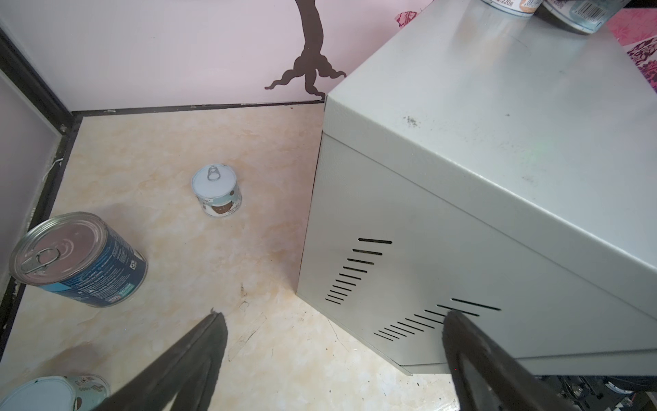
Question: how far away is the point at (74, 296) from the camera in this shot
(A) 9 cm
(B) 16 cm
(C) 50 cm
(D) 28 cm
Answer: (D)

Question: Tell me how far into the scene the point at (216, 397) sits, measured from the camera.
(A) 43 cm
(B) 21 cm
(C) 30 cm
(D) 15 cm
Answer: (C)

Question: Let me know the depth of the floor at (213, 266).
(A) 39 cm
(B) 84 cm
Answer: (A)

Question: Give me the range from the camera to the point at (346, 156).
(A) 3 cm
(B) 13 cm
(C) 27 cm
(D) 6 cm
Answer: (B)

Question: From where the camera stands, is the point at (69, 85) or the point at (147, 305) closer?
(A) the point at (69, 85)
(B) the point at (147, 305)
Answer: (B)

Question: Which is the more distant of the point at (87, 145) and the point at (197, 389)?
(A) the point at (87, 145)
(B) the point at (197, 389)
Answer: (A)

